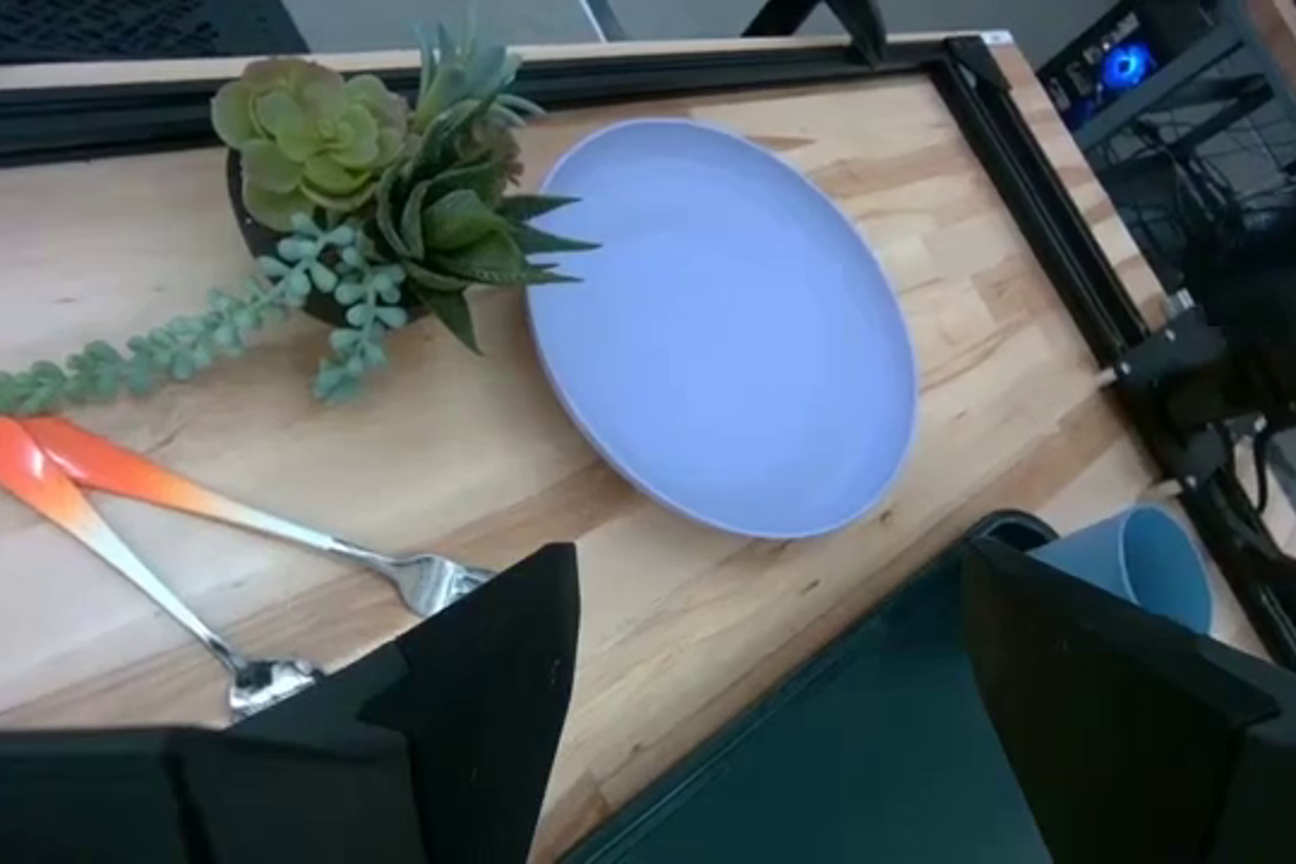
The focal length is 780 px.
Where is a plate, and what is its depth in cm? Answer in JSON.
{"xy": [723, 339], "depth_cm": 45.7}
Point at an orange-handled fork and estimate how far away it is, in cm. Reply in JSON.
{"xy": [435, 579], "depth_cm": 32.6}
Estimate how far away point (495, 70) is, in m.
0.329
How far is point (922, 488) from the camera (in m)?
0.503
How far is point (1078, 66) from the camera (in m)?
2.357
